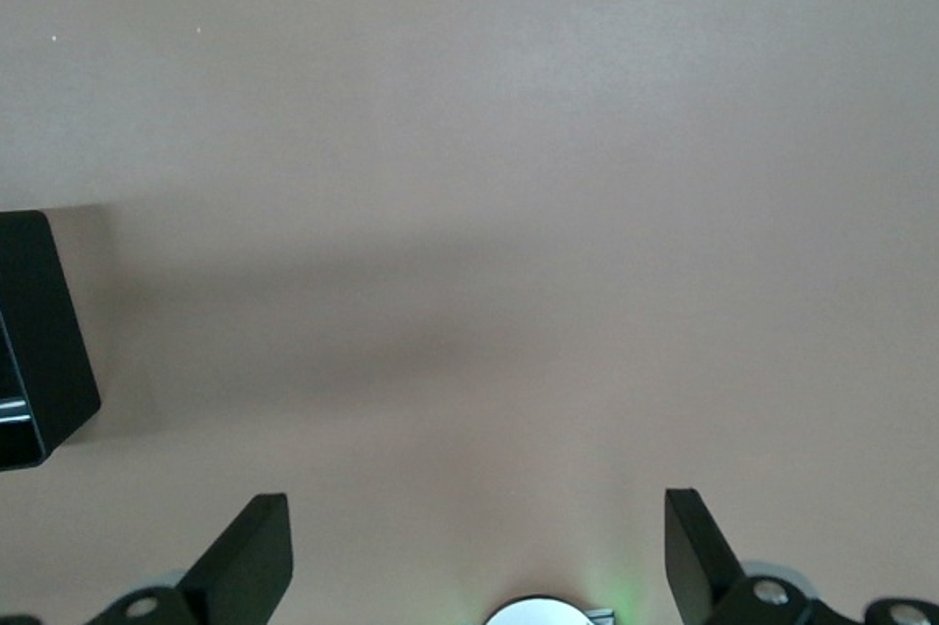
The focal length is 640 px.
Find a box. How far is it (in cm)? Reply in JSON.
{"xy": [33, 343], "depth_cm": 58.8}
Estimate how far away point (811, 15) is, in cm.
61.5
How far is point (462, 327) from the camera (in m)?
0.679
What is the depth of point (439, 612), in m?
0.754
